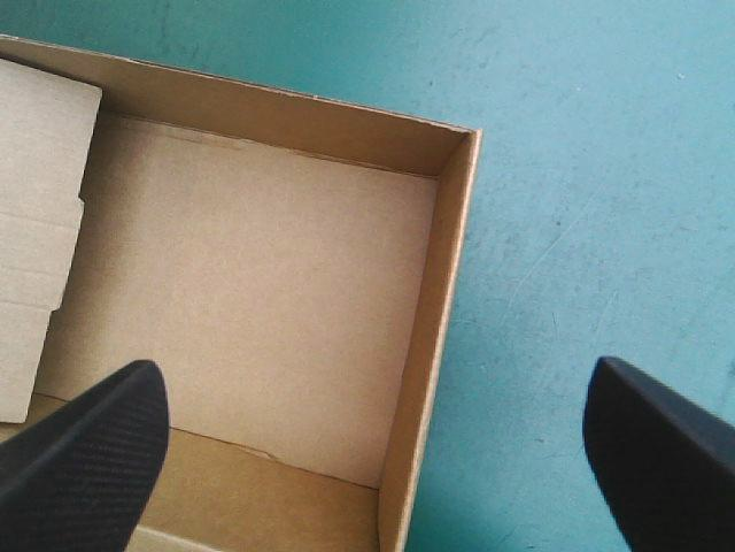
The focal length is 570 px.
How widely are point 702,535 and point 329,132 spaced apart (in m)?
0.235

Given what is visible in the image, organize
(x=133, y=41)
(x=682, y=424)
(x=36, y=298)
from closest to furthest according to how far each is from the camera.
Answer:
(x=682, y=424)
(x=36, y=298)
(x=133, y=41)

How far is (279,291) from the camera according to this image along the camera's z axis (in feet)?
1.091

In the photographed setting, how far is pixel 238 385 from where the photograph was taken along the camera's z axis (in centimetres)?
32.9

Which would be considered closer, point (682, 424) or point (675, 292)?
point (682, 424)

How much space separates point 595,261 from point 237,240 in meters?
0.206

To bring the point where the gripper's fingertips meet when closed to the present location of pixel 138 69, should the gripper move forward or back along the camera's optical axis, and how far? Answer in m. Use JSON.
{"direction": "forward", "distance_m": 0.130}

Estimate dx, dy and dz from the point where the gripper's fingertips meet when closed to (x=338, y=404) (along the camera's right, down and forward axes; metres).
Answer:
(-0.017, 0.056, 0.200)

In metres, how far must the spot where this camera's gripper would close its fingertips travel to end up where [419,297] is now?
0.194

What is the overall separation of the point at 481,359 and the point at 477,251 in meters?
0.061

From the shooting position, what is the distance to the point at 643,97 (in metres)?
0.326

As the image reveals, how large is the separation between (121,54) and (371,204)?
0.612 feet

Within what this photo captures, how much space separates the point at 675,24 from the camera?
0.329m

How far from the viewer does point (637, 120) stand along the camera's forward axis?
1.064 feet

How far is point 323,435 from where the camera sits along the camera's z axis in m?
0.321

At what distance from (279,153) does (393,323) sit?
0.122 m

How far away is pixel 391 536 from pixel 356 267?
145mm

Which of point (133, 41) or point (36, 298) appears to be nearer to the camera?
point (36, 298)

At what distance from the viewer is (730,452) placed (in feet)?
0.270

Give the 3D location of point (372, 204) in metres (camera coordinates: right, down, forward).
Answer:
(0.004, -0.026, 0.332)

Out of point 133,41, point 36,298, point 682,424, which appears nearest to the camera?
point 682,424

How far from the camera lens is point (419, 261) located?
32.6cm

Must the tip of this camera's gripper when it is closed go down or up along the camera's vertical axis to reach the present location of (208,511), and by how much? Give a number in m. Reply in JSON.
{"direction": "down", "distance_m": 0.080}

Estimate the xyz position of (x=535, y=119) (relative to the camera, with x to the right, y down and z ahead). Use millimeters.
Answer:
(98, -75, 330)

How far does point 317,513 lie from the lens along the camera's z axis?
0.268 m

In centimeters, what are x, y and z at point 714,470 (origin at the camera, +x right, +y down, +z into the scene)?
(4.9, 3.1, 8.0)

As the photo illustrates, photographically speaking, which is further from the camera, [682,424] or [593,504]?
[593,504]
